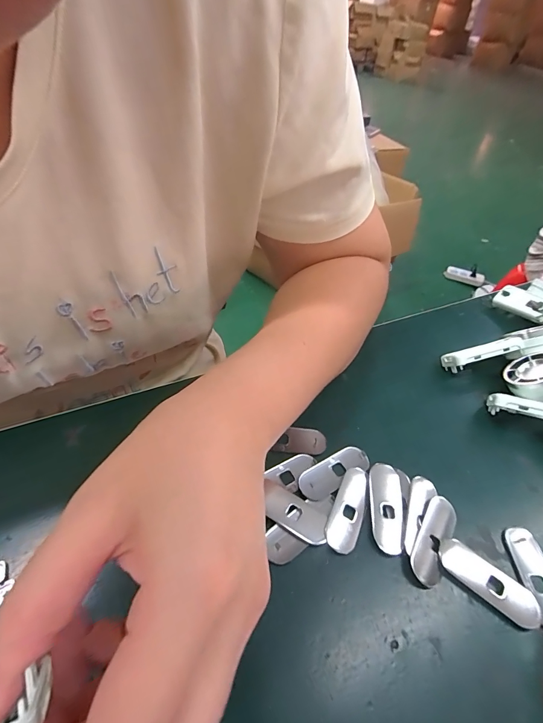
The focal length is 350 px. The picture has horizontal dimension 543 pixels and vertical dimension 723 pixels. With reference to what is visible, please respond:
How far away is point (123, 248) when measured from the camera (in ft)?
0.637

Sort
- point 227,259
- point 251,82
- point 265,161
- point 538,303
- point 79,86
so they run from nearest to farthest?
point 79,86 < point 251,82 < point 265,161 < point 227,259 < point 538,303

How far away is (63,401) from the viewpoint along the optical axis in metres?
0.280

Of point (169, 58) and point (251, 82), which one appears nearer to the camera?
point (169, 58)

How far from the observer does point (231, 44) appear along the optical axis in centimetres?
16.4

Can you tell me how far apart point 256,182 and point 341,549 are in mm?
212

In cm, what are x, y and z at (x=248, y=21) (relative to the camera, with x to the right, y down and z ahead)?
(-1.0, -15.3, 16.0)

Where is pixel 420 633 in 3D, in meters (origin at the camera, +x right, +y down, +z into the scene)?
(0.071, 0.131, 0.170)

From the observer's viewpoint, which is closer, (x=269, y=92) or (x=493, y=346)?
(x=269, y=92)

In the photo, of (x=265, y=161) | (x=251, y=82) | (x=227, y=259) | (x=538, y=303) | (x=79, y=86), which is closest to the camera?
(x=79, y=86)

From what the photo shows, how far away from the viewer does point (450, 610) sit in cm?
17.6

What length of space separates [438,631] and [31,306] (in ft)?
0.870

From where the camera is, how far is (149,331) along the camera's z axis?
0.234 m

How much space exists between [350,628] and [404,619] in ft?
0.091

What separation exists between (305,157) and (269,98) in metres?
0.037

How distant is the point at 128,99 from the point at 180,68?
27mm

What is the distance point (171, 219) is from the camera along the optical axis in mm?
197

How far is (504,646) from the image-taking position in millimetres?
169

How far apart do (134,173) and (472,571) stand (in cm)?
26.7

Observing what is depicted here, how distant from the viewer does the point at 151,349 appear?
0.252 meters

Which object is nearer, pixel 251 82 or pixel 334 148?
pixel 251 82

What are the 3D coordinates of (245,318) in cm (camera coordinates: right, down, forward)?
(-3.9, -6.4, 52.7)

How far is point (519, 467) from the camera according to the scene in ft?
0.779
